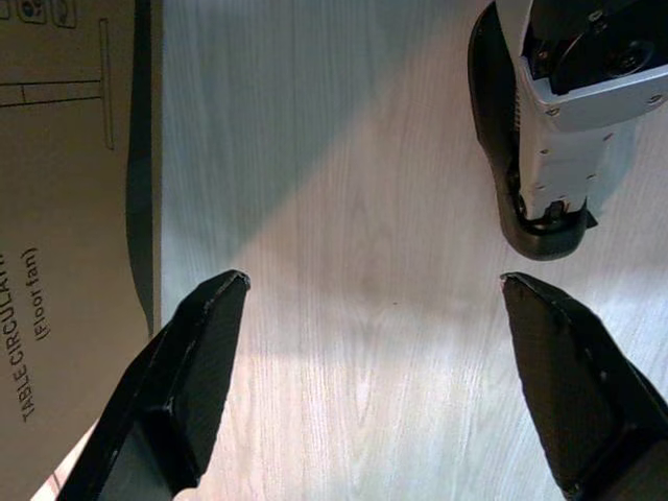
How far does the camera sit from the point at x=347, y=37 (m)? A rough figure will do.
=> 0.32
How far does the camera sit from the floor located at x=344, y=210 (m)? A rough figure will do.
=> 0.38
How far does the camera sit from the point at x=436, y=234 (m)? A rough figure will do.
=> 0.39
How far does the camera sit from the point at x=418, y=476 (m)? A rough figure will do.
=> 0.54
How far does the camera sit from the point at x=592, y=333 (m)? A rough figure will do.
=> 0.08
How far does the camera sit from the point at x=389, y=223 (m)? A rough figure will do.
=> 0.39
